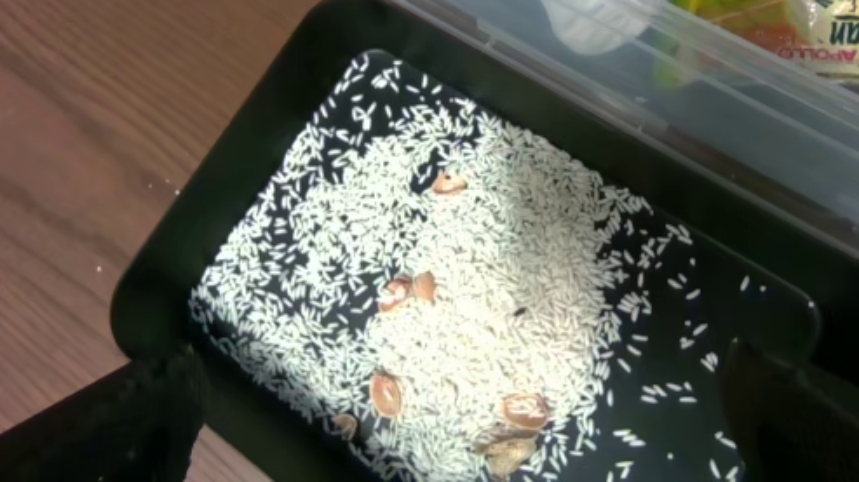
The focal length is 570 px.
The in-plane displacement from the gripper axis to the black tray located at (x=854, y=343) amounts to 0.16 m right and 0.09 m down.
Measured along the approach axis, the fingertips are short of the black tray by 0.10 m.
